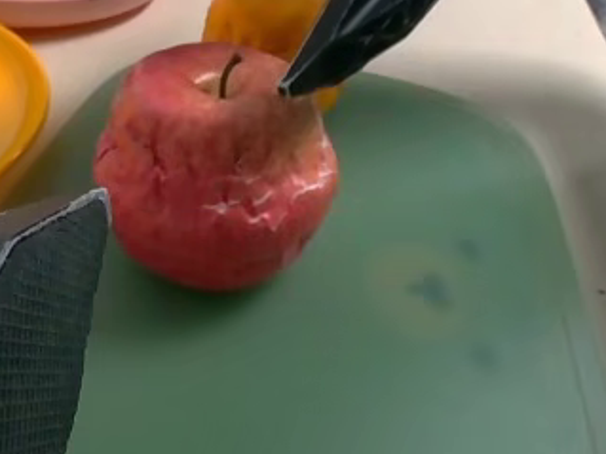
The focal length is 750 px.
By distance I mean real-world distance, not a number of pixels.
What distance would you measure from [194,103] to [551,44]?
0.332 m

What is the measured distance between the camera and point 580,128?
1.261 ft

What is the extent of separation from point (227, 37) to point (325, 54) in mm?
126

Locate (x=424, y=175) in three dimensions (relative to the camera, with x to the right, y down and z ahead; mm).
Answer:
(53, -23, 327)

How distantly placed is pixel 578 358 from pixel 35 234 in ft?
0.719

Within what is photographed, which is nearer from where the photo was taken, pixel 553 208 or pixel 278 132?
pixel 278 132

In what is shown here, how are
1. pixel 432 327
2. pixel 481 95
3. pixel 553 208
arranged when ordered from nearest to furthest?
pixel 432 327 < pixel 553 208 < pixel 481 95

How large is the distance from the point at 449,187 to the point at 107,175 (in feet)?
0.514

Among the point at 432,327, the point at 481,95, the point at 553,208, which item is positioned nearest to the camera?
the point at 432,327

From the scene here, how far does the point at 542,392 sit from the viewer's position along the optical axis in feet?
0.798

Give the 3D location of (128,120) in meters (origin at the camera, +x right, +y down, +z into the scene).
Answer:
(-0.051, -0.031, 0.217)

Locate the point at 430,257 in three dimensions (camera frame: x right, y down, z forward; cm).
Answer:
(4.8, 1.1, 28.6)

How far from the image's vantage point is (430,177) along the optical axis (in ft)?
1.071

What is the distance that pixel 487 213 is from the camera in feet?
1.026

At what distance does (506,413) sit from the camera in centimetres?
23.5

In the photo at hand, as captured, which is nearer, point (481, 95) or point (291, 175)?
point (291, 175)

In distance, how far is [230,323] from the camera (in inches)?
9.72

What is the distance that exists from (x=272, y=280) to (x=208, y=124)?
0.244 feet

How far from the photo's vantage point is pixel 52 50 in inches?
14.72

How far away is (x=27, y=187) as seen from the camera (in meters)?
0.282

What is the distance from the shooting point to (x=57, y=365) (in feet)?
0.280

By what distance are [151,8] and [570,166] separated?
249 millimetres
